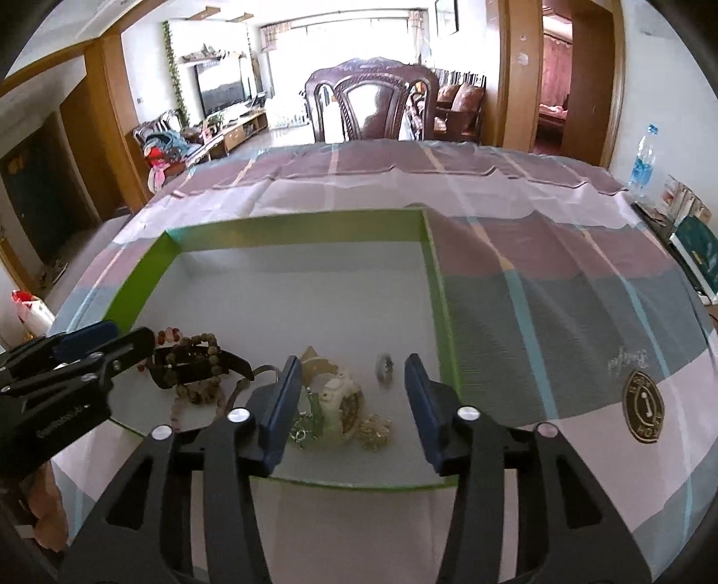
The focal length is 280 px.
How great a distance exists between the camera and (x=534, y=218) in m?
0.324

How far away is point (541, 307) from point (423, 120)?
32.09 inches

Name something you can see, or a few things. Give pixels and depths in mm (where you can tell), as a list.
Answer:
- wooden chair (372, 105): 776 mm
- water bottle (642, 155)
- small silver ring (385, 365)
- pale watch (345, 400): 156 mm

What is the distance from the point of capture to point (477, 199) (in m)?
0.380

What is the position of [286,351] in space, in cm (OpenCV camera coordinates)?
(-5.7, 4.9, 22.1)

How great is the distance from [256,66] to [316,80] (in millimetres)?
5215

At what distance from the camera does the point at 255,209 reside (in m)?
0.407

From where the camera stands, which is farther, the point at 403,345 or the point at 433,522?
the point at 403,345

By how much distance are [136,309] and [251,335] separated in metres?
0.128

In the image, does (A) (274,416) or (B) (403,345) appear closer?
(A) (274,416)

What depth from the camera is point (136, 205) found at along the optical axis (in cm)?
239.1

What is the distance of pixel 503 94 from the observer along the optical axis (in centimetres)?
142.3

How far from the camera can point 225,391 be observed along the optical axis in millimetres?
195

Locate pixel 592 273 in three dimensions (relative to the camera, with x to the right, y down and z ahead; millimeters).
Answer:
(297, -23, 251)

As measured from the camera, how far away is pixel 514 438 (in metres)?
0.065

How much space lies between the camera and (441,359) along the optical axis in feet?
0.513

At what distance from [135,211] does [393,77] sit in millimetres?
3297

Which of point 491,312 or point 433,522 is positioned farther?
point 491,312
